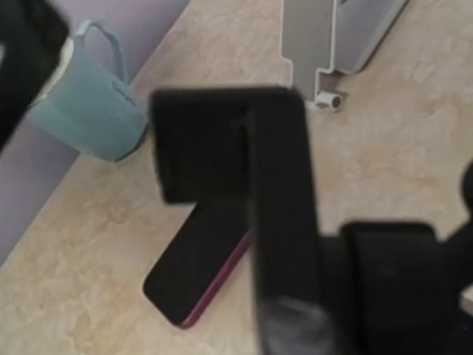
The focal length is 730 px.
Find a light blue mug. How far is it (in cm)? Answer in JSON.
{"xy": [97, 104], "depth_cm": 64.8}
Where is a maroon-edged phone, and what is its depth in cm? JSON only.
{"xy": [199, 262], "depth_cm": 52.8}
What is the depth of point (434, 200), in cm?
43.3
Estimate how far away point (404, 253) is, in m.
0.097
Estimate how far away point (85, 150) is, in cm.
68.2
